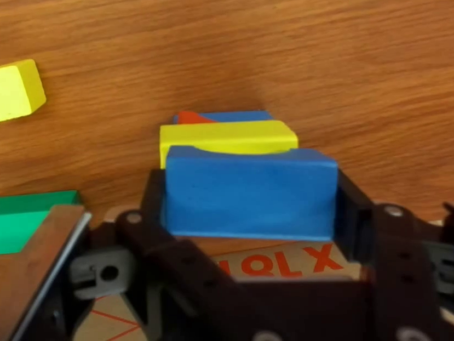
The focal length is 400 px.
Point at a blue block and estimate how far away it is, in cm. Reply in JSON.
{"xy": [241, 196], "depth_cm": 14.8}
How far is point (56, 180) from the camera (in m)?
0.283
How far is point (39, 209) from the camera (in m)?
0.257
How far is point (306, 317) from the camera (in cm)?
8.4
